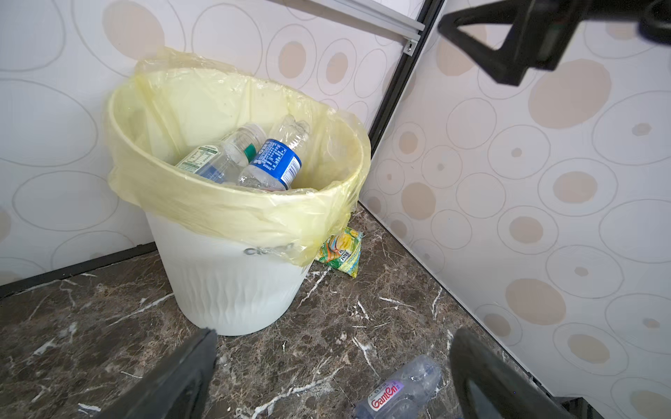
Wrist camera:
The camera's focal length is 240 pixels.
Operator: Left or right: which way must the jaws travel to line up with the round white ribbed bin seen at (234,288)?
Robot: Left for the round white ribbed bin seen at (234,288).
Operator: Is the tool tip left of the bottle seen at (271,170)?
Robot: no
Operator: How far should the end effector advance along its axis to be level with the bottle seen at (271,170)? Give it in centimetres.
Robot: About 21.4 centimeters, forward only.
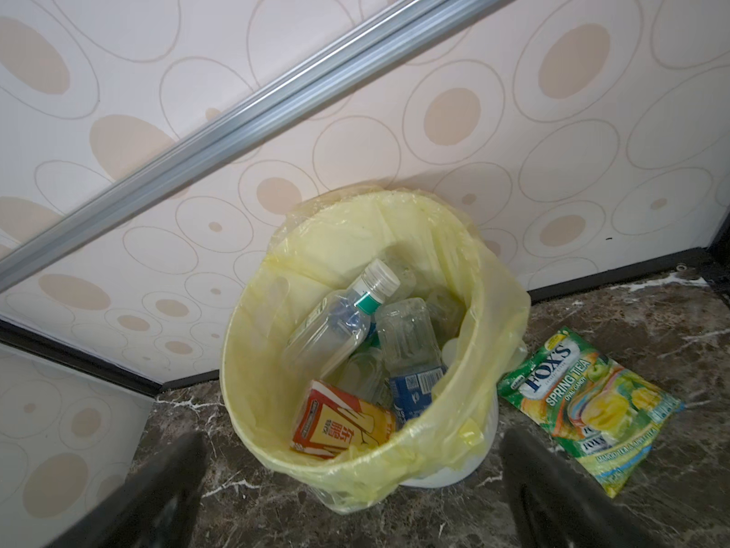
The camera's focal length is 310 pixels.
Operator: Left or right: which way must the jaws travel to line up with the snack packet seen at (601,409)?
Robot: Right for the snack packet seen at (601,409).
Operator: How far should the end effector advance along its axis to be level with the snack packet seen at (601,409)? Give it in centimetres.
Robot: About 18.8 centimeters, forward only.
